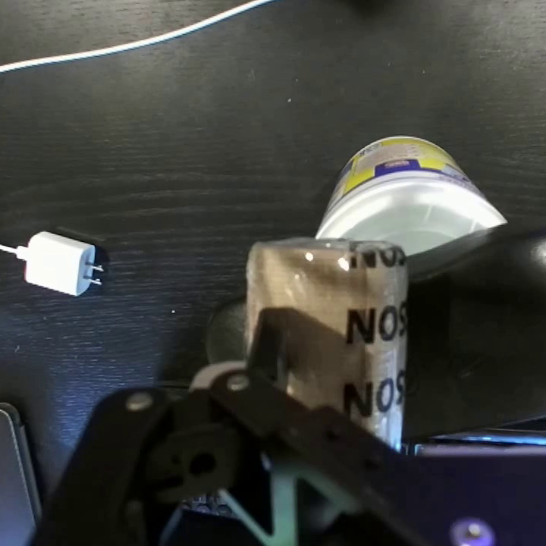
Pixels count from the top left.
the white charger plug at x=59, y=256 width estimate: 4 cm
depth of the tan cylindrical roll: 15 cm
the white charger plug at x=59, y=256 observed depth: 45 cm
